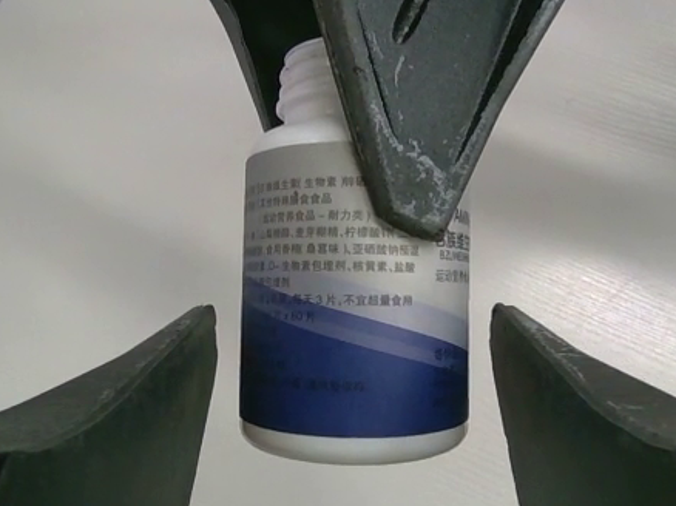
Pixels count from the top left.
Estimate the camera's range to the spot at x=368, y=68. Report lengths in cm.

Maybe 11.0 centimetres.

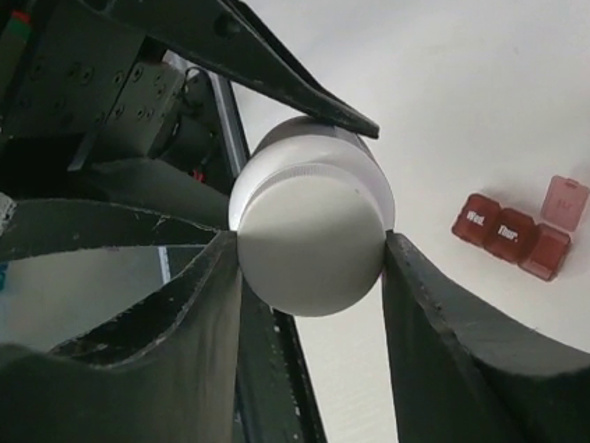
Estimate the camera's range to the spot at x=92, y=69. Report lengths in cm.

Maybe 16.0 centimetres.

